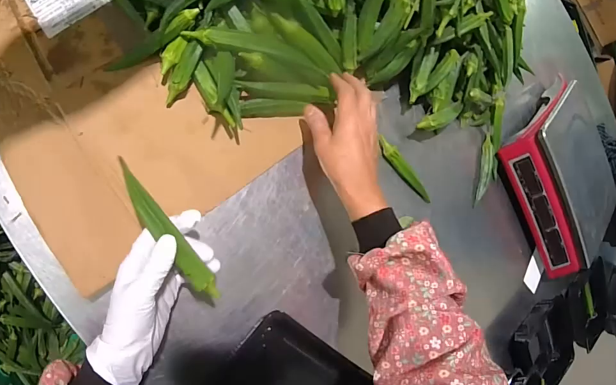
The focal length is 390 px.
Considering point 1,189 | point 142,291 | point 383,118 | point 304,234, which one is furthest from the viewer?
point 383,118

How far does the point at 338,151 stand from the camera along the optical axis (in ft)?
1.31

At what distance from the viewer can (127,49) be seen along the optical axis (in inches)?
15.34

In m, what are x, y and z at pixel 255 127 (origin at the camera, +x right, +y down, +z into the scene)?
(-0.061, -0.076, 0.451)

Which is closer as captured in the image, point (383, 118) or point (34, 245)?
point (34, 245)

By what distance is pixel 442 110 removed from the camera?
53.7 centimetres

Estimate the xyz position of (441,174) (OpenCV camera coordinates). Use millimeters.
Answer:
(202, -24, 573)

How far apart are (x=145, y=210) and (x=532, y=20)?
0.88m

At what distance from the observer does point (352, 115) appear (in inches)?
16.20

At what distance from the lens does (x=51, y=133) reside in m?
0.35

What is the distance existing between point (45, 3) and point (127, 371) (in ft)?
1.36

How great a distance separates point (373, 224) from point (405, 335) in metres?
0.12

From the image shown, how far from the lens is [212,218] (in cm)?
42.7

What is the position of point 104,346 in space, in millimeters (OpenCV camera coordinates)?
(-169, 137, 286)

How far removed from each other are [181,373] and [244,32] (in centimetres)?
39.2

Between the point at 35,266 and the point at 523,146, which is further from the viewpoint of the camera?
the point at 523,146

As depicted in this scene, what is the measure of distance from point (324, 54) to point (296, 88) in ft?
0.18

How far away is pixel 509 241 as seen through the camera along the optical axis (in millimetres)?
633

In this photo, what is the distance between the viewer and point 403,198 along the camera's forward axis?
21.08 inches

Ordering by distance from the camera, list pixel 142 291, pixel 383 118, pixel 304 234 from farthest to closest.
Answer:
pixel 383 118 > pixel 304 234 > pixel 142 291

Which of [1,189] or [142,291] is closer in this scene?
[142,291]

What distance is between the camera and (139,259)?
1.032ft

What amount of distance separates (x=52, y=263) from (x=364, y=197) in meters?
0.34
